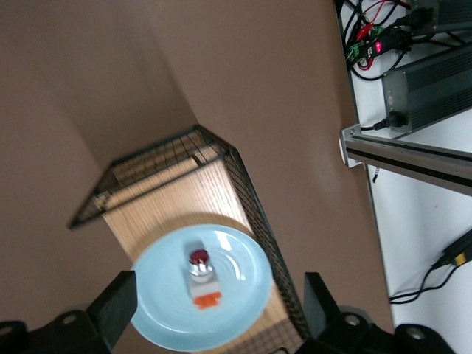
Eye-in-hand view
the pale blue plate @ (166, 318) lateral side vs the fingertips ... left
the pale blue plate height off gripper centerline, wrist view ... down by 5.7 inches
